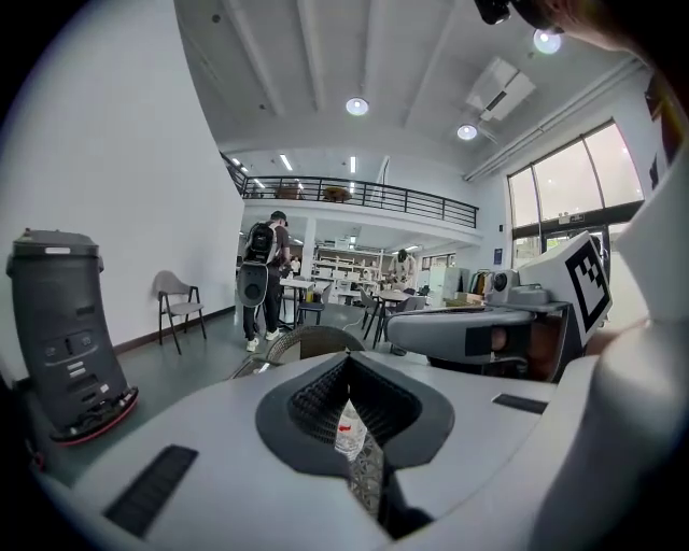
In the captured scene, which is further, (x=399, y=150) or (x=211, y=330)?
(x=399, y=150)

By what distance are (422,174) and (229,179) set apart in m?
5.296

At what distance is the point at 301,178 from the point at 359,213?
208.2cm

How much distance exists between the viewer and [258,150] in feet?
14.038

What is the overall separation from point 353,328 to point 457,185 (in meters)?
5.603

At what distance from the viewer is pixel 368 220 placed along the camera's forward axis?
4.238m

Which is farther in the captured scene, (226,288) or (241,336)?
(226,288)

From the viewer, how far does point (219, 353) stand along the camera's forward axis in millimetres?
1387

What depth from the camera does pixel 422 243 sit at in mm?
6144

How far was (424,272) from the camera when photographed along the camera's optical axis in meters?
7.462

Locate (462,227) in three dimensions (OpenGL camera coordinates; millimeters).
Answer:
(3553, 1446, -4191)

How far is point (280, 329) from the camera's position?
7.723 feet

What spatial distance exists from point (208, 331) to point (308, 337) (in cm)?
178.8

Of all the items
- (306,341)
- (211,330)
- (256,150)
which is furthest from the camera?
(256,150)

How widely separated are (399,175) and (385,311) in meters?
4.456

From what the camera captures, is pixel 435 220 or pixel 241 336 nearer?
pixel 241 336

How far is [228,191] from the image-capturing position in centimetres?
209.4

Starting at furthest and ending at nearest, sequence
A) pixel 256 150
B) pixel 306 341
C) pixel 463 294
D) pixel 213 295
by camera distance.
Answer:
pixel 256 150
pixel 463 294
pixel 213 295
pixel 306 341

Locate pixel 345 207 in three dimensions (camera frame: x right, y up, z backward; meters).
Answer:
(0.019, 1.826, -4.155)

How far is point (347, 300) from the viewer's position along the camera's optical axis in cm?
480.5

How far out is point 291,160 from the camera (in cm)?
577.5

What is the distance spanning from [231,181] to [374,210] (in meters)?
3.315

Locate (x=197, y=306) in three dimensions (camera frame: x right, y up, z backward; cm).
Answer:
(-162.6, -34.1, -143.5)
